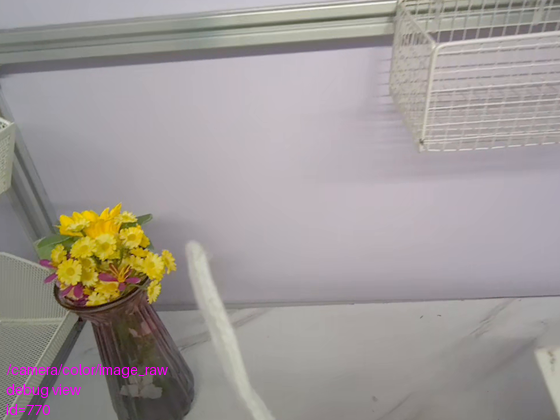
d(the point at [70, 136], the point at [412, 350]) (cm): 54.5
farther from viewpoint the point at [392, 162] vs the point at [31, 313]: point at [392, 162]
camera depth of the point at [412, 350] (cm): 53.8
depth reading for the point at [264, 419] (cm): 9.0
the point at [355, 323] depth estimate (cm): 58.6
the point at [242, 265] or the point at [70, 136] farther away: point at [242, 265]
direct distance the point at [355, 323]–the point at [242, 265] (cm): 19.8
